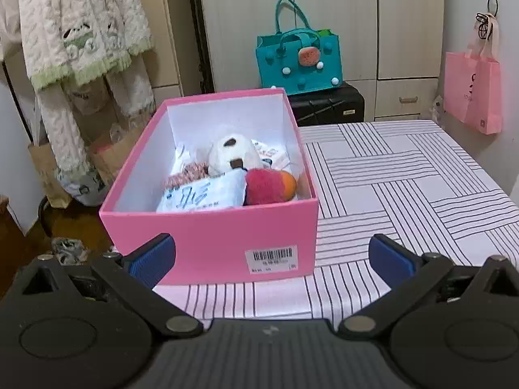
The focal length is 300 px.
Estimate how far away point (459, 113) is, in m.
1.03
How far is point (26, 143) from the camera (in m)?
1.15
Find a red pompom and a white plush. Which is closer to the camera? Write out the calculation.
Red pompom: at (266, 188), depth ≈ 36.2 cm
White plush: at (232, 148), depth ≈ 40.6 cm
Depths: 36.2 < 40.6
Closer to the camera: red pompom
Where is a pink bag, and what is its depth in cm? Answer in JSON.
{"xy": [472, 78], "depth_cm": 92.1}
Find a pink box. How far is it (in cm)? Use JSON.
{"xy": [215, 243], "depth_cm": 27.1}
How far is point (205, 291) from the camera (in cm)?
30.4
